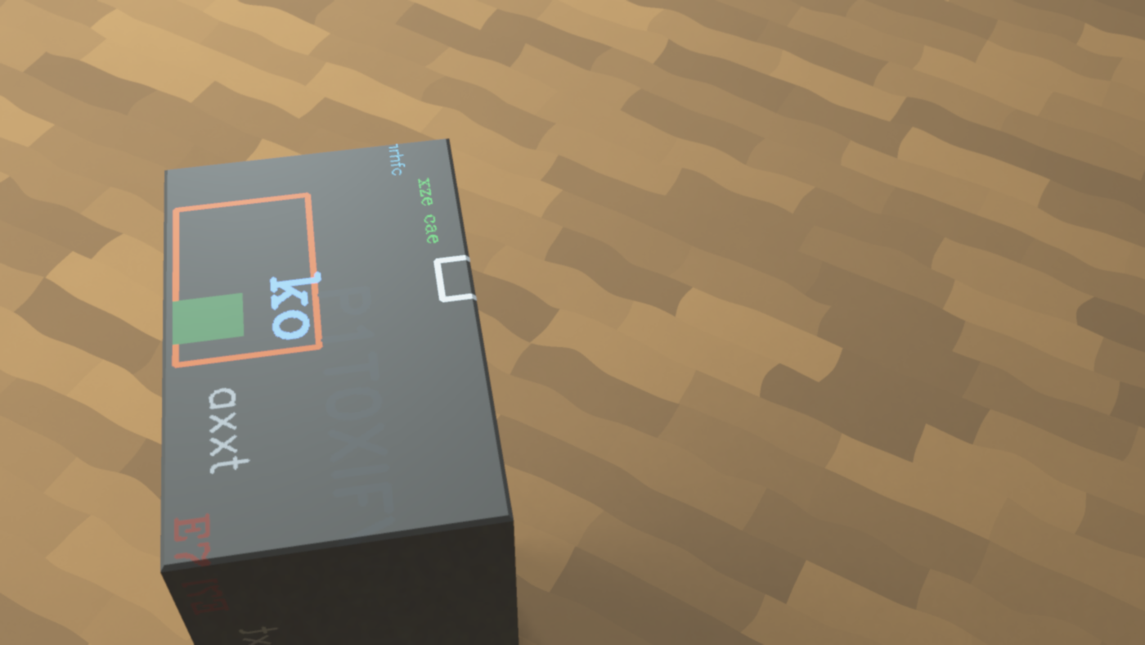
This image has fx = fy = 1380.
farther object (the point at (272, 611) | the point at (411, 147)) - The point at (411, 147)
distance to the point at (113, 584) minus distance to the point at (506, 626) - 15 cm
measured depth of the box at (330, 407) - 24 cm
